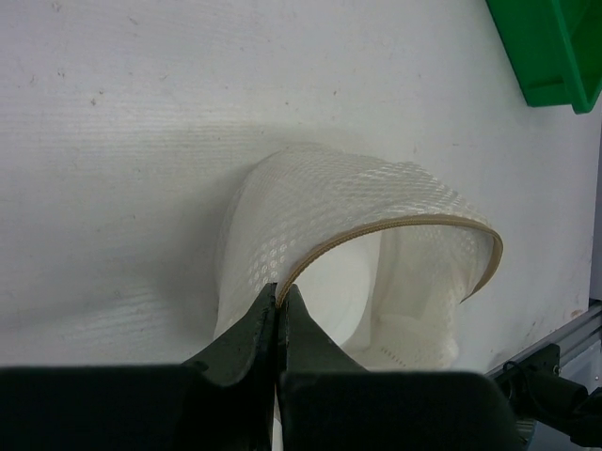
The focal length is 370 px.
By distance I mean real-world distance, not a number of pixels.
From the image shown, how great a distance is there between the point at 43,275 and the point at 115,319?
42mm

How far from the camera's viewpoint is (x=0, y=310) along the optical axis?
0.172 m

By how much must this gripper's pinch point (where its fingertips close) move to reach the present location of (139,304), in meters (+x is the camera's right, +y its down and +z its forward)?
(-0.088, 0.019, 0.060)

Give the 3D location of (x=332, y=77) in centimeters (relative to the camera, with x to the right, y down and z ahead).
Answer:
(1.9, -11.2, 27.2)

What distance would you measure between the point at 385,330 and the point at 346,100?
0.567 ft

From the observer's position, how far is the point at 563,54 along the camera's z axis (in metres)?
0.362

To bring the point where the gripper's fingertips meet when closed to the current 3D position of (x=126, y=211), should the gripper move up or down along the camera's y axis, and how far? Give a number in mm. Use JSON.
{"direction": "up", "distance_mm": 34}

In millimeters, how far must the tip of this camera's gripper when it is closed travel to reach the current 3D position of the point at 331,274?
114

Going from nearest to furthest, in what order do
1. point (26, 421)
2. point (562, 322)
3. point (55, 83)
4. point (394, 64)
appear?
point (26, 421)
point (55, 83)
point (394, 64)
point (562, 322)

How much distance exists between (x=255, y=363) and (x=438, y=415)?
0.157 ft

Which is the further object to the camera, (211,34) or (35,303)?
(211,34)

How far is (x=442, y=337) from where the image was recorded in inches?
8.73

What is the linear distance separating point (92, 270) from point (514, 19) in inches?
17.30

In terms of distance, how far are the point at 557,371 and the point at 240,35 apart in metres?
0.616

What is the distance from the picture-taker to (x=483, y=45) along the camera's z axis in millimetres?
378

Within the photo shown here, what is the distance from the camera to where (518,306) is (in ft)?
1.566

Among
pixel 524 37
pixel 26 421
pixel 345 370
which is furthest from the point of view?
pixel 524 37

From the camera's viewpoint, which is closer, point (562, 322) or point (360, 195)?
point (360, 195)

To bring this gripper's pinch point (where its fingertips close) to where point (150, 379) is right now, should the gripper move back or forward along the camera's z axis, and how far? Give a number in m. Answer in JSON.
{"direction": "back", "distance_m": 0.116}

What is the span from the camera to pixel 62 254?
0.185 m

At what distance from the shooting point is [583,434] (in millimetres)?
401

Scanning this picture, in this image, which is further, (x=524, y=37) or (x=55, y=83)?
(x=524, y=37)

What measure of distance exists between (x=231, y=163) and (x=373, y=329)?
15.0cm

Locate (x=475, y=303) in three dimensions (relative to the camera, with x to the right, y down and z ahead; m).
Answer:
(0.191, 0.085, 0.414)

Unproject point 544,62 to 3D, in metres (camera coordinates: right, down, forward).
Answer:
(0.252, -0.177, 0.386)

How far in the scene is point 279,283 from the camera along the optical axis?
0.410ft

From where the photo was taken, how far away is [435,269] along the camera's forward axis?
222 millimetres
